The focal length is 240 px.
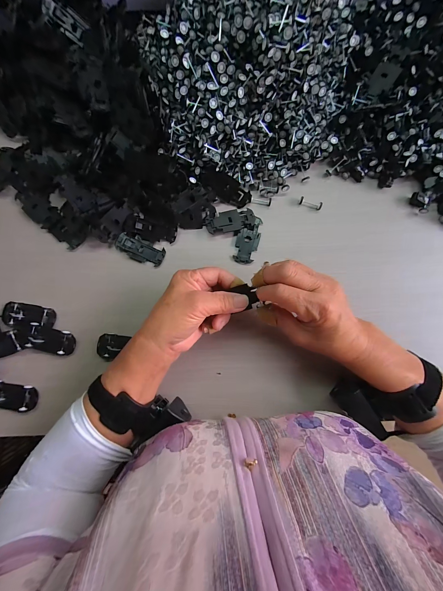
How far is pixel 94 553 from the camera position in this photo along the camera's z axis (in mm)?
150

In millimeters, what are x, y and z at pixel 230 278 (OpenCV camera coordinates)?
(10, -19, 262)

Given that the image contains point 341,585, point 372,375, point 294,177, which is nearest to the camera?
point 341,585

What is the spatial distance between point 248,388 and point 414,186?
1.181 ft

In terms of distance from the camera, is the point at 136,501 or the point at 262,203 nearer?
the point at 136,501

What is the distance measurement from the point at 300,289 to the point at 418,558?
0.182 metres

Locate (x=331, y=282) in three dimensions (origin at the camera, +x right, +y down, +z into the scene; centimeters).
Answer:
(10.3, -1.3, 22.3)

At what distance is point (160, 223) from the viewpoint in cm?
31.1

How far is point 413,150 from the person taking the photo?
0.302 metres

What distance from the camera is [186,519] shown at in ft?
0.524

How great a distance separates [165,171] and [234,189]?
88 millimetres

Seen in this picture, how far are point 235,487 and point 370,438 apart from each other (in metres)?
0.128

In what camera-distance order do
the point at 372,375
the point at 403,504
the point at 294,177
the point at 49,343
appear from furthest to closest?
the point at 294,177 > the point at 49,343 > the point at 372,375 > the point at 403,504

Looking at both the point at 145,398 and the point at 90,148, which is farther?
the point at 90,148

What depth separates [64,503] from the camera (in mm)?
215

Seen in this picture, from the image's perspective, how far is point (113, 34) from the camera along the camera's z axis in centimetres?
29.2

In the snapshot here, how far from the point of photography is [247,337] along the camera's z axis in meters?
0.310

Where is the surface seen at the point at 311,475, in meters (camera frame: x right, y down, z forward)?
(0.068, 0.137, 0.181)

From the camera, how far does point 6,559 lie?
0.172 metres

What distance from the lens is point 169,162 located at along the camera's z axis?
0.294 metres

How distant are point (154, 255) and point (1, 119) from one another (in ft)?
0.870

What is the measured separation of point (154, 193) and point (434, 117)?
1.206 ft
